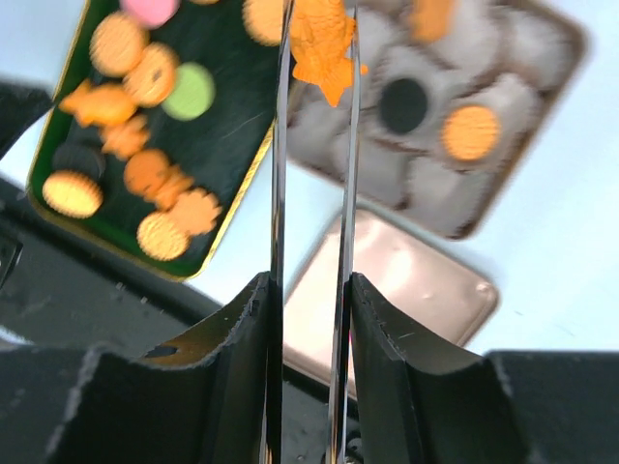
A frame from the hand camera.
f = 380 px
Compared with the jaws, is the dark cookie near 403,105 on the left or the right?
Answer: Right.
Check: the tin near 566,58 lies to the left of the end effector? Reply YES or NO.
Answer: NO.
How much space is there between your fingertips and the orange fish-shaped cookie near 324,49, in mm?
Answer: 123 mm.
